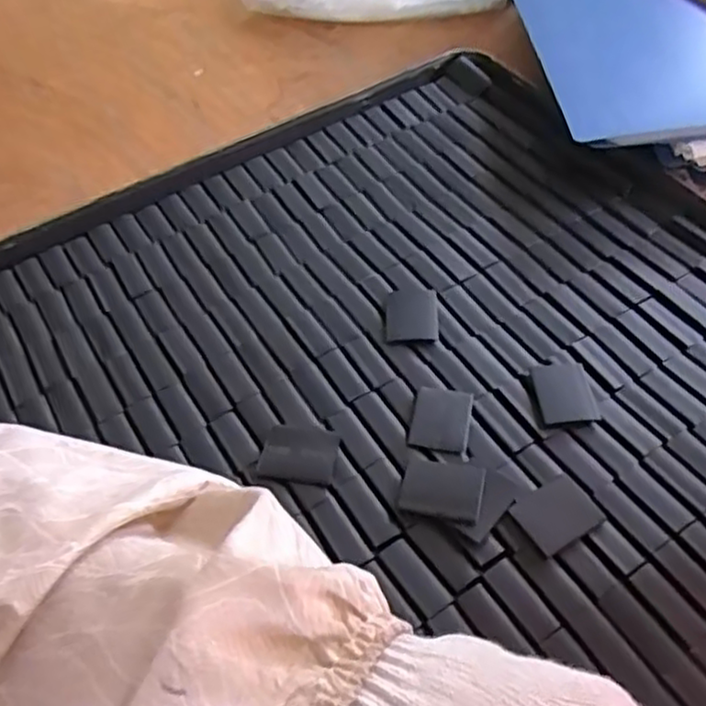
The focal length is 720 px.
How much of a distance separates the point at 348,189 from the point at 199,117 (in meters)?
0.158

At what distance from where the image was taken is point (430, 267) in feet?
1.278

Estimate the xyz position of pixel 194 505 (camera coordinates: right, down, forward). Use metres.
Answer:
(-0.060, 0.057, 0.270)

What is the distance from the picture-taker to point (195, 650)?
0.188 metres

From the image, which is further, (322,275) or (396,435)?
(322,275)

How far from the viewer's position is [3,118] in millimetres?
547

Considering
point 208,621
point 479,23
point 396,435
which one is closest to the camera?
point 208,621

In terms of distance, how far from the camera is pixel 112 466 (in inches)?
10.79

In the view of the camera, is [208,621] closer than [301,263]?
Yes

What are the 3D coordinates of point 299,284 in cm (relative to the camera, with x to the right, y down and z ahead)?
(-2.9, -3.8, 39.2)

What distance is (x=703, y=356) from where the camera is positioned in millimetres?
340

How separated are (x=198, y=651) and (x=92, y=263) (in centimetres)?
28.2

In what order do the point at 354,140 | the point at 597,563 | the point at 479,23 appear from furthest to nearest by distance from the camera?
the point at 479,23, the point at 354,140, the point at 597,563

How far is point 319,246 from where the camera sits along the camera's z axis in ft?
1.335

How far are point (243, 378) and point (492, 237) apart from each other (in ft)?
0.530

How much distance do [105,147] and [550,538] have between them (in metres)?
0.423

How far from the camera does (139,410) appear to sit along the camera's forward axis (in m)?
0.350

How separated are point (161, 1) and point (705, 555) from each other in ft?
1.924

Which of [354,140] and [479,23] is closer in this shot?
[354,140]

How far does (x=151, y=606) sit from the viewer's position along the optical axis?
0.219 metres

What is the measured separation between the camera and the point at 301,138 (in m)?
0.466

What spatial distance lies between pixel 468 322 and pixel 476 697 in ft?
0.690

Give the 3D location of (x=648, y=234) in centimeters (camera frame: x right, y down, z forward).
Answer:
(16.3, -6.5, 39.4)
